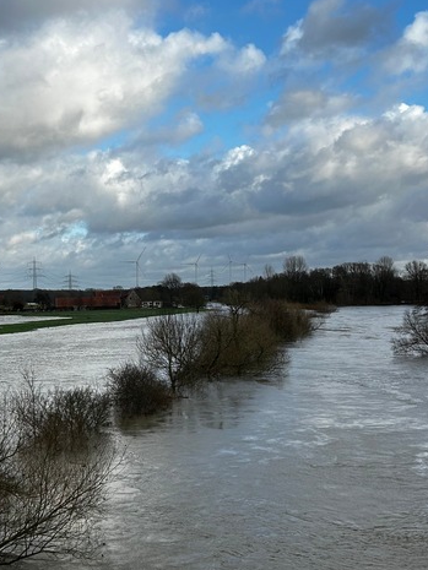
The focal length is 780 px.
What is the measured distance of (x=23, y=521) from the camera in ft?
42.5

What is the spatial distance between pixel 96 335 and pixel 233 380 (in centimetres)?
3700

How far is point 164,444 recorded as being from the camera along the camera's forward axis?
23856 mm

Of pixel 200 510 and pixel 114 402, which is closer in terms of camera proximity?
pixel 200 510

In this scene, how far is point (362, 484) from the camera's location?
18.7 metres

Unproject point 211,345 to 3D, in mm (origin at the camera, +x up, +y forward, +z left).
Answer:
(-3107, 40018, 167)

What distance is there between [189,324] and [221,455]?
20.4m

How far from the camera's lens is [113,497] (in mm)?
17544

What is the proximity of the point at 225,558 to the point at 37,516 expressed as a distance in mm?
3409

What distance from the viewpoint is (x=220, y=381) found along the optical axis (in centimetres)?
3906

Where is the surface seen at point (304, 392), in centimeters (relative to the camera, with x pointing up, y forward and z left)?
(-481, 3497, -396)

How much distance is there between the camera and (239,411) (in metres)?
30.1

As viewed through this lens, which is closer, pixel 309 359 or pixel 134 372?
pixel 134 372

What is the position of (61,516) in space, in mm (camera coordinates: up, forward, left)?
(-4205, 13893, 2754)

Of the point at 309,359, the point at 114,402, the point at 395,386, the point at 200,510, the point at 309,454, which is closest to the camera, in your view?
the point at 200,510

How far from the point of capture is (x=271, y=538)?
48.6ft

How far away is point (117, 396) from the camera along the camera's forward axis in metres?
28.9

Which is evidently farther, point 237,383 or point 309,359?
point 309,359

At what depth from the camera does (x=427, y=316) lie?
60.0 metres

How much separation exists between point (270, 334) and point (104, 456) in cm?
2956

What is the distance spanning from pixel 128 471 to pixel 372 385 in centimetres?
2013

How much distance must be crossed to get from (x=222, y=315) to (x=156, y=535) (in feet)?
111

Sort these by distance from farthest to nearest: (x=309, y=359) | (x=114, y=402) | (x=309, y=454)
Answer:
1. (x=309, y=359)
2. (x=114, y=402)
3. (x=309, y=454)
